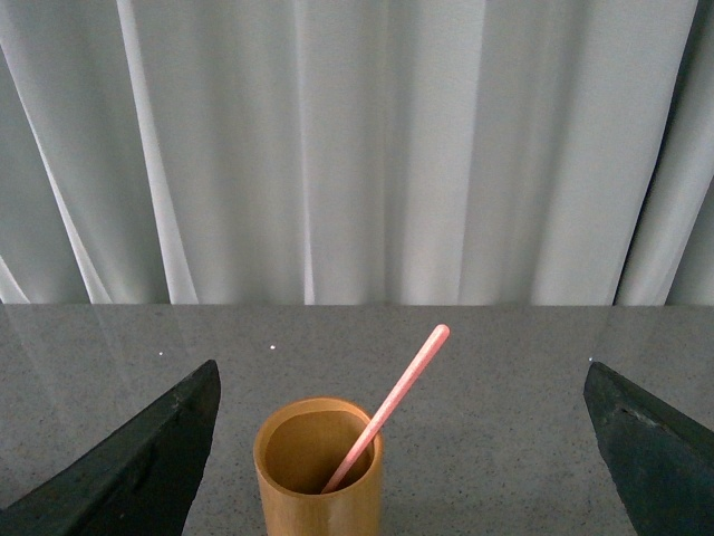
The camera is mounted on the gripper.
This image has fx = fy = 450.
**Question:** camera to the holder at 318,474 distance pls
[m] Number only.
**Answer:** 0.332

**Question:** From this vantage point, how far off is the spot at 428,120 (m)? Number only.
**Answer:** 0.526

**Question:** Note to self: check how much farther the spot at 357,346 is from the camera than the spot at 624,458. [m] Number only.
**Answer:** 0.496

**Question:** Relative to the camera, is the spot at 117,444 nearer than the spot at 138,380? Answer yes or no.
**Answer:** Yes.

**Question:** How far is it from the holder at 318,474 over to the spot at 625,328 (m)? Number only.
**Answer:** 0.495

